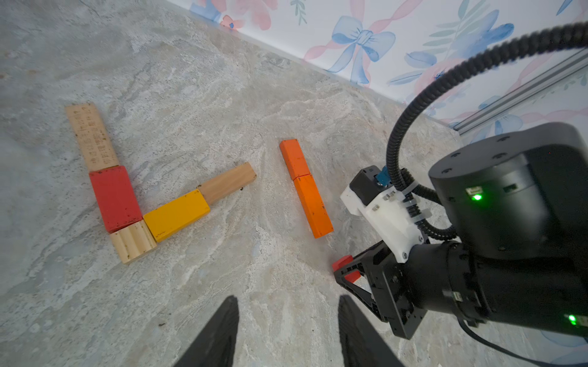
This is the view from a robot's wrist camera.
[INFO] TCP lateral offset to the yellow block at (177, 214) (centimetres; count right as positive): -12.2
[INFO] the ridged wood block at (133, 241) left-right relation to gripper: left
[INFO] the red slab at (114, 198) sideways correction (centimetres; positive means right): -17.5
[INFO] claw tip to the plain wood bar at (92, 136) distance (centimetres): 25.9
